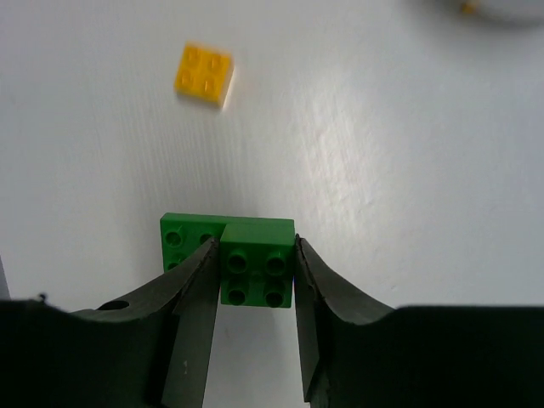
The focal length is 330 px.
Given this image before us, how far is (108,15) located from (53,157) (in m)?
0.110

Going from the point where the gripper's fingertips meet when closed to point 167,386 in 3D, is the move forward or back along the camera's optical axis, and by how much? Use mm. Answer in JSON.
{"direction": "back", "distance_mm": 78}

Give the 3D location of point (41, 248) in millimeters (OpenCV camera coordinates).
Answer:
(-172, 30, 246)

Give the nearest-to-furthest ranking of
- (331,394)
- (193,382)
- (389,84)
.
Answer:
(331,394) < (193,382) < (389,84)

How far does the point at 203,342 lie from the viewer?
0.107m

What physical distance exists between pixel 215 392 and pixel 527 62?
0.332 meters

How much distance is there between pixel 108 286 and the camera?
24.7cm

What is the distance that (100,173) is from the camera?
9.53 inches

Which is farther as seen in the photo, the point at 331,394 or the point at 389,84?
the point at 389,84

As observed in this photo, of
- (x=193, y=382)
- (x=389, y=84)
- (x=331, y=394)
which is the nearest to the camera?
(x=331, y=394)

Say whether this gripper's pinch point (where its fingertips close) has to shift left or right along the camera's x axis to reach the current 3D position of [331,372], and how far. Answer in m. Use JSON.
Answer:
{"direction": "right", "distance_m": 0.018}

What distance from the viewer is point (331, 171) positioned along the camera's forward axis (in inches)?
9.46

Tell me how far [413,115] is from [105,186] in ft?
0.751

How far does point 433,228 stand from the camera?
0.794 ft

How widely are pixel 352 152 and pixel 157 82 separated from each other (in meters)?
0.149

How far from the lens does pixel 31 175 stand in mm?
243

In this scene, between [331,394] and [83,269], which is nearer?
[331,394]

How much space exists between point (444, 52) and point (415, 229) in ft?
0.421

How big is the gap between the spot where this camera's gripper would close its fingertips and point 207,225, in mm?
25

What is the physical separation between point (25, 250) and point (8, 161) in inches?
2.63

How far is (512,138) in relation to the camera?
23.8cm

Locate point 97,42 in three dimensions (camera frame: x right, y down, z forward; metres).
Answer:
(-0.126, -0.120, 0.237)

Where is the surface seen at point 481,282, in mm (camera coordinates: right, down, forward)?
(155, 55, 244)

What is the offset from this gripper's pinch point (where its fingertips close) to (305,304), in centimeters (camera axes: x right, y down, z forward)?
(1.6, 1.2, -5.0)

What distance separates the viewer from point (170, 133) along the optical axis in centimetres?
24.0

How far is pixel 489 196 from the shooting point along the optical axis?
24.0 cm

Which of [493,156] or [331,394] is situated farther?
[493,156]
